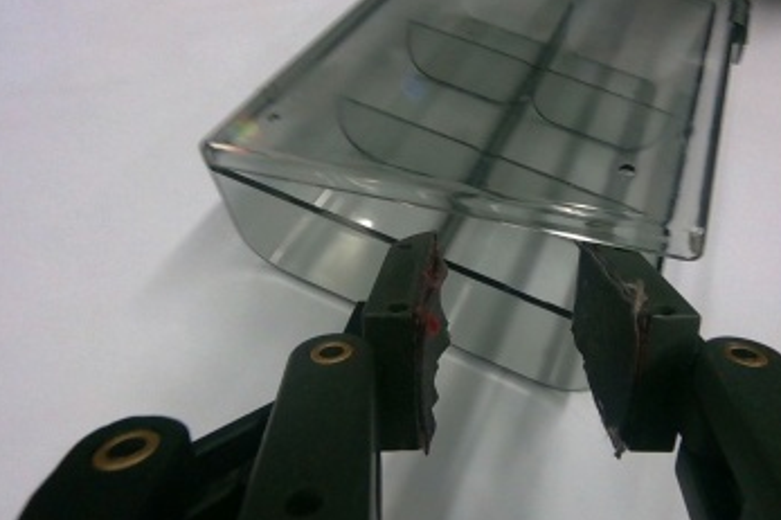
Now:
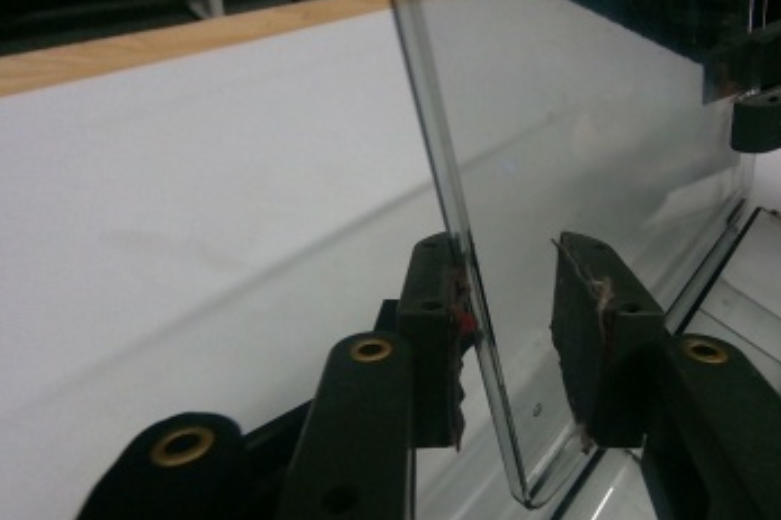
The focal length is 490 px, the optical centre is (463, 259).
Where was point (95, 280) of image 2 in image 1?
out of view
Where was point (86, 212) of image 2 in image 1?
out of view
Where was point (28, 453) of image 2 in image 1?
out of view
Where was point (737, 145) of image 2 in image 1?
moved
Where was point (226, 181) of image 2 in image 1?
out of view
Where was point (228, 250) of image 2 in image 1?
out of view
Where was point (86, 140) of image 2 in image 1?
out of view
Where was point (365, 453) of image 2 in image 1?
on the gripper
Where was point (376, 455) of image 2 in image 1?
on the gripper
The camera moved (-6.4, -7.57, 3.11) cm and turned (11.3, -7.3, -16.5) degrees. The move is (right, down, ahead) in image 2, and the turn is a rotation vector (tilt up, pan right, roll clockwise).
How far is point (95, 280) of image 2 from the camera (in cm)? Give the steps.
Same point in image 1: out of view, so can't triangulate
Depth ≈ 18.1 cm
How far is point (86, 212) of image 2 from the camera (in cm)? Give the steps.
Same point in image 1: out of view, so can't triangulate
Depth ≈ 20.1 cm
